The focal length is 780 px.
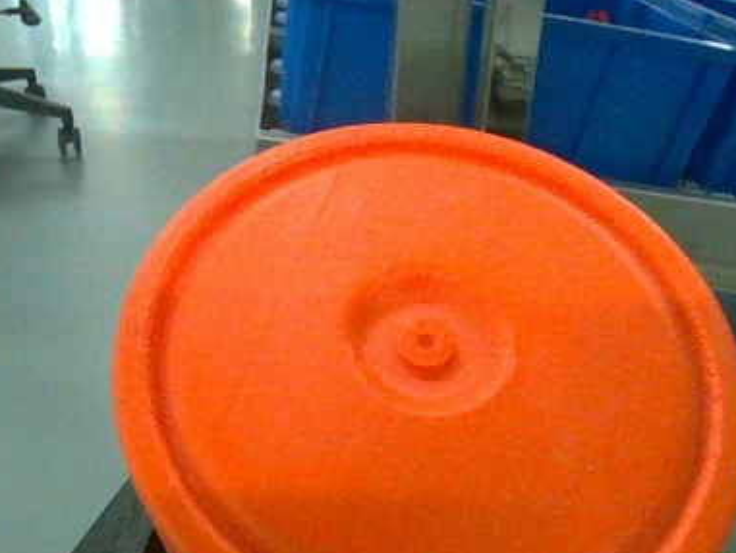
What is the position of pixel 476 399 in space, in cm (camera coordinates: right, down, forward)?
(0.9, 1.0, 6.4)

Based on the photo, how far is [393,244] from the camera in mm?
65

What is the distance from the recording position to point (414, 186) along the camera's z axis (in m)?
0.067

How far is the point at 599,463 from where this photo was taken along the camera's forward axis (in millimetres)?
63

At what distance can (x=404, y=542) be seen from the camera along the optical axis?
6.1 cm

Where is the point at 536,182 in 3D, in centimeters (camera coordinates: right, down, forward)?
(1.4, -0.8, 6.9)

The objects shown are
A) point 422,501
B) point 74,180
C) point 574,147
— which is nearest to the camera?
point 422,501

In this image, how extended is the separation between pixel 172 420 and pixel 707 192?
3.050 ft

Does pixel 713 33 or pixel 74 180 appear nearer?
pixel 713 33

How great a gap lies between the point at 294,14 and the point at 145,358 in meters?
0.782

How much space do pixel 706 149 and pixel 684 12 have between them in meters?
0.183

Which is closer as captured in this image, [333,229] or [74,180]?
[333,229]

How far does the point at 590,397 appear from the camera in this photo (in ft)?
0.211

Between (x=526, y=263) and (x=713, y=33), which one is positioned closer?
(x=526, y=263)

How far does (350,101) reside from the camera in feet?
2.654

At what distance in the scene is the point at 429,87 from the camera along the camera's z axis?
0.702 m

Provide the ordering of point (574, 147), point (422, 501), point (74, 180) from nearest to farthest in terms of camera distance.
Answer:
point (422, 501)
point (574, 147)
point (74, 180)

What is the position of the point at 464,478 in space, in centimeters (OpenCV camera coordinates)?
(0.8, 1.6, 6.2)

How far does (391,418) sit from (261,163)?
0.081 feet

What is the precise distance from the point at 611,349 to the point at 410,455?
0.062 ft

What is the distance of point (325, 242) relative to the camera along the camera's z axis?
65 mm

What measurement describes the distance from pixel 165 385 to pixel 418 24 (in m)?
0.656

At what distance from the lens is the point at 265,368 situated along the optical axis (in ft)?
0.204
